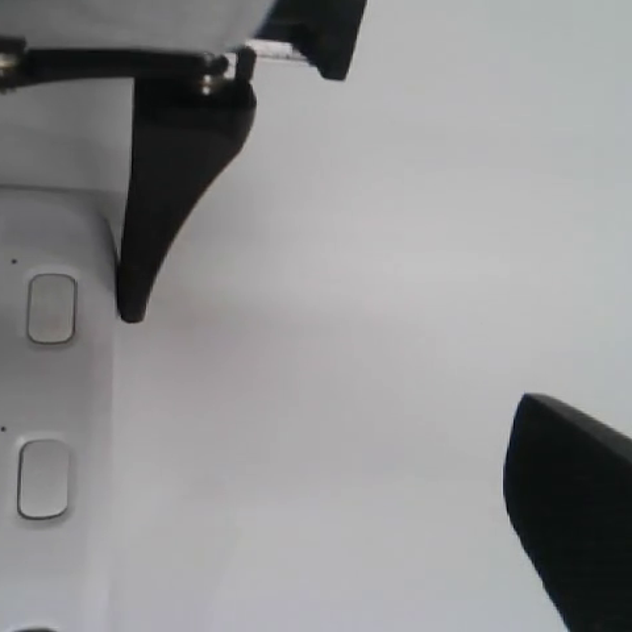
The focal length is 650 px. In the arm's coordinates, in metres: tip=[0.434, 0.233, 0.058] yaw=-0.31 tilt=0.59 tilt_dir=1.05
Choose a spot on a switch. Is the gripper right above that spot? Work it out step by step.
Switch: pixel (44, 460)
Going straight down, the gripper lands at: (199, 454)
Error right in the image ~ -0.041 m
Error up in the image ~ 0.000 m
Image right, in the arm's axes = (cos(yaw), sin(yaw)) = (cos(-0.31), sin(-0.31)) = (0.952, -0.305)
Image up, in the arm's axes = (-sin(yaw), cos(yaw)) = (0.305, 0.952)
Move = error right * image right + error up * image up = -0.041 * (0.952, -0.305) + 0.000 * (0.305, 0.952) = (-0.039, 0.013) m
New position = tip + move = (0.434, 0.233) + (-0.039, 0.013) = (0.395, 0.246) m
Distance to move = sqrt((-0.039)**2 + 0.013**2) = 0.041 m
Lined up (within 0.02 m)? 0.041 >= 0.02, so no
